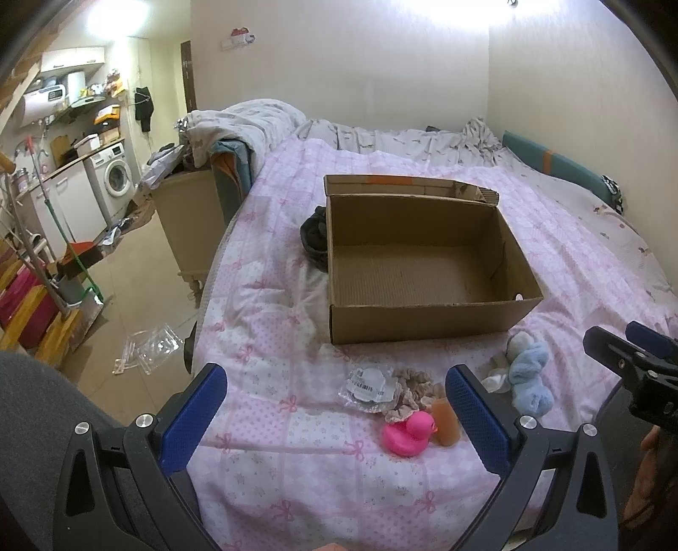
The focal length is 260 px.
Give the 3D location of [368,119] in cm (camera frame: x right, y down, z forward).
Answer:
(21.7, -113.9, 148.8)

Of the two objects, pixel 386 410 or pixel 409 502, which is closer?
pixel 409 502

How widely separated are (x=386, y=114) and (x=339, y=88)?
366mm

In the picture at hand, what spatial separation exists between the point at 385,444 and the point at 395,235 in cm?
31.5

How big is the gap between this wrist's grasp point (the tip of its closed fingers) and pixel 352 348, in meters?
0.19

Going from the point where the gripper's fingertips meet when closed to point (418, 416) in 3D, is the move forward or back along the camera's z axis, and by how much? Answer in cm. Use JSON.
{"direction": "forward", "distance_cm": 8.3}

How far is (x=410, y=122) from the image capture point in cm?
149.3

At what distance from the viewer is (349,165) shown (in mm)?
868

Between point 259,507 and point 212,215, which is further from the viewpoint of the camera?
point 212,215

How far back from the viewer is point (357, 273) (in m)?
0.40

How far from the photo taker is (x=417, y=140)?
1.24 meters

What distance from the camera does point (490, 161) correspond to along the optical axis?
1.12m

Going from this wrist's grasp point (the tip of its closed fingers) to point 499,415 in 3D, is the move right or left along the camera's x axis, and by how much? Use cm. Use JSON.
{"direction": "right", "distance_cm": 5.3}

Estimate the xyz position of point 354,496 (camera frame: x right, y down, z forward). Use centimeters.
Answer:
(1.6, 18.2, 17.5)

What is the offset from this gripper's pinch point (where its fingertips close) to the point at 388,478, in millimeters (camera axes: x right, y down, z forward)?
(47, 135, 56)

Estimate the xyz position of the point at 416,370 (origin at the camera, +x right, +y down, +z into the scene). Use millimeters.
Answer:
(94, 96, 287)

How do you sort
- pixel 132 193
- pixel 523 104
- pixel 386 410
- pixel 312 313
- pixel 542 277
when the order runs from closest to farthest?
pixel 386 410 < pixel 312 313 < pixel 542 277 < pixel 523 104 < pixel 132 193

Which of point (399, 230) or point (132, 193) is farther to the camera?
point (132, 193)

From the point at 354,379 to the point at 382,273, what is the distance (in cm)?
18.1

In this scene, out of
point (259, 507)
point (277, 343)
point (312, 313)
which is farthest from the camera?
point (312, 313)

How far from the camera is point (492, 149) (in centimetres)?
124.4

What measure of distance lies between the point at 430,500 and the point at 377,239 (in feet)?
1.23

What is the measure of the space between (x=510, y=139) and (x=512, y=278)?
1.50 m

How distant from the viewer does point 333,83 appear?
4.313ft

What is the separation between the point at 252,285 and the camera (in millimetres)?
398

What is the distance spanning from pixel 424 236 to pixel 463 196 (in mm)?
165

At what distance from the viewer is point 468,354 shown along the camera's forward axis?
11.74 inches
